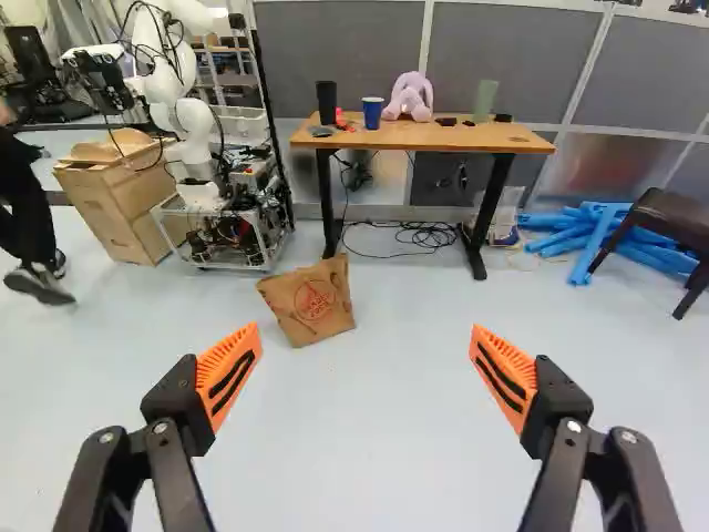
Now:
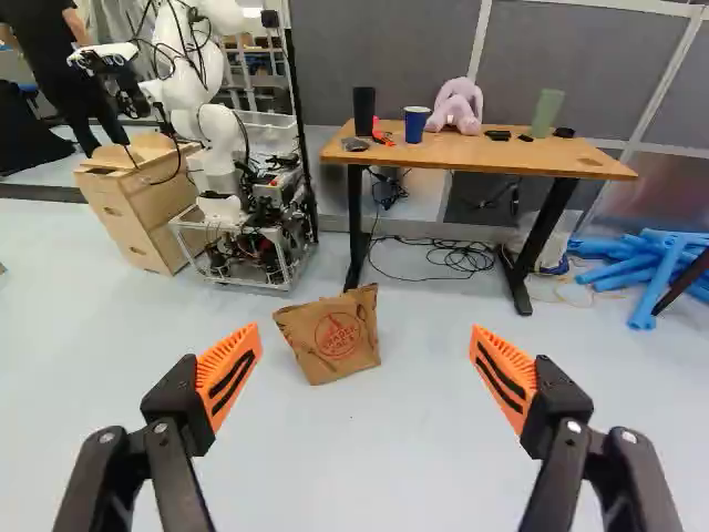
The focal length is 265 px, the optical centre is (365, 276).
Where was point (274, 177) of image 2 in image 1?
[248, 166]
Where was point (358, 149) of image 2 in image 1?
[323, 135]
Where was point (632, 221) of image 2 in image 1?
[571, 195]
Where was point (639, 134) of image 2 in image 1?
[569, 117]
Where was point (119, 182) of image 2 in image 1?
[100, 175]
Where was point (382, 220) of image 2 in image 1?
[353, 205]
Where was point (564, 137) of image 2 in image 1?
[502, 122]
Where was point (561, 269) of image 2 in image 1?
[511, 240]
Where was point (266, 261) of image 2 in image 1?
[245, 244]
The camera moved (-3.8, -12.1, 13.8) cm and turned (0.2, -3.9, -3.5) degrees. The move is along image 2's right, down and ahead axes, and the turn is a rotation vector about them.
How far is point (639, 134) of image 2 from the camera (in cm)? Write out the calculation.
Match in image 1: (569, 117)
Lens distortion: too large to triangulate
Depth by eye ≈ 123.7 cm
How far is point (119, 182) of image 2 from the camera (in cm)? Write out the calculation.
Match in image 1: (100, 175)
Lens distortion: too large to triangulate
Depth by eye ≈ 109.1 cm
